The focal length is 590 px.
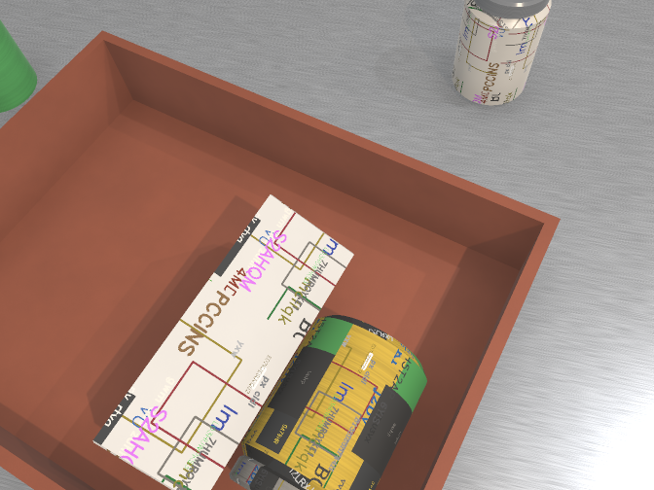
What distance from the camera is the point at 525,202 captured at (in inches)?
19.19

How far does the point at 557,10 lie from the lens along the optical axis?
23.43 inches

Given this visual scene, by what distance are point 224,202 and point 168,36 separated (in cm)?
21.9

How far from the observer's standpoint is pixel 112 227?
0.495 meters

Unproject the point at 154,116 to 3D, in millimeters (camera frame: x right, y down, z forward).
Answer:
(-159, -119, 551)

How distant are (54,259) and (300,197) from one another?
205 mm

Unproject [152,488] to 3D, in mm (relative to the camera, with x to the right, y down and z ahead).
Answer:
(-115, 161, 394)

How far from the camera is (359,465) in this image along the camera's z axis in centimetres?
32.6

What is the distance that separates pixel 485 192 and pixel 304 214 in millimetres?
154

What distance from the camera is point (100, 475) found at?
0.400 metres

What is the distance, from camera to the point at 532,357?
1.392ft

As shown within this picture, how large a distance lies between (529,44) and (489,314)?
0.223 m

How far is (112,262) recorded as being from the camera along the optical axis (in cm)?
47.9

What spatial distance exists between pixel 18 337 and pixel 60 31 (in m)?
0.336

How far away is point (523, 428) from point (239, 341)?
20.3 centimetres

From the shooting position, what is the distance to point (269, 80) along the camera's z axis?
0.569 m

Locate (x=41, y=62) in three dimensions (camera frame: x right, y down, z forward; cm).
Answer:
(-28.4, -18.2, 59.7)

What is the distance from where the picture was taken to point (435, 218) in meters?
0.457
